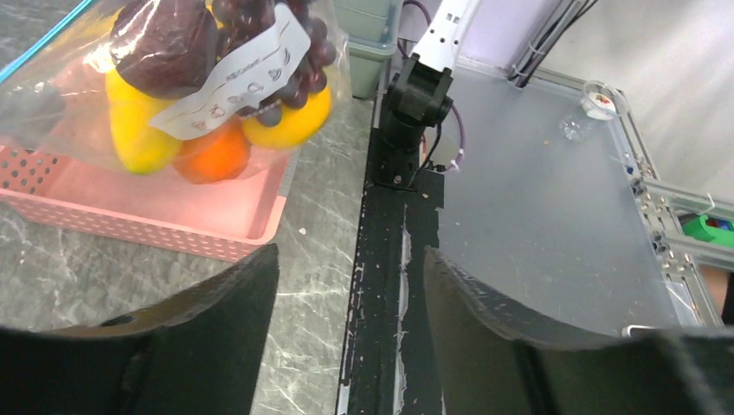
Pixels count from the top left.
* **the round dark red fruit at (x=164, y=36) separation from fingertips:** 6.5 inches
